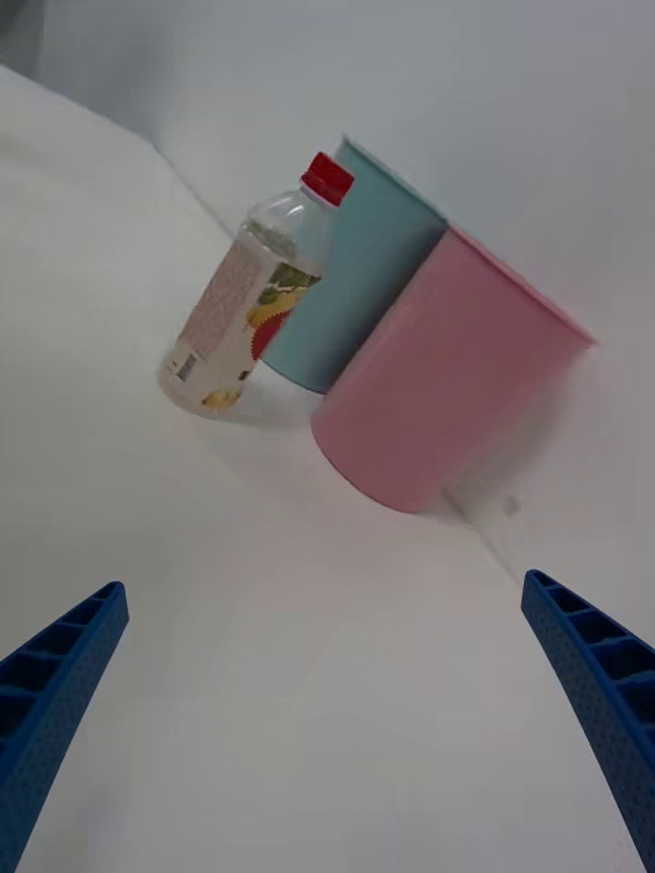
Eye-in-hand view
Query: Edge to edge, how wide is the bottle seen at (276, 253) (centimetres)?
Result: ~5.8 cm
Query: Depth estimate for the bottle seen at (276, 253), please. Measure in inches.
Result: ~14.1 in
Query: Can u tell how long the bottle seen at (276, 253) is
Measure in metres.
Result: ~0.205 m
